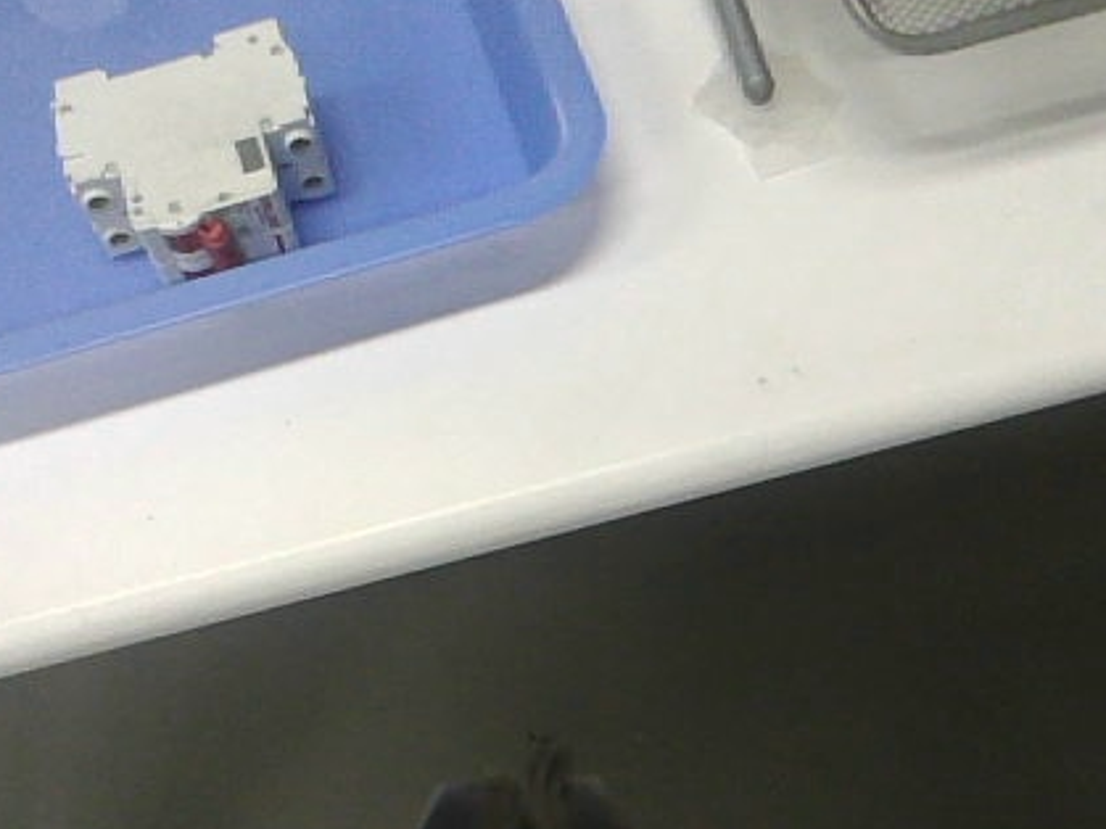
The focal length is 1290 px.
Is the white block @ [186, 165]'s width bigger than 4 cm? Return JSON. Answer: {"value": true}
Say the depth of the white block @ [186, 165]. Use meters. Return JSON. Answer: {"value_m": 0.382}
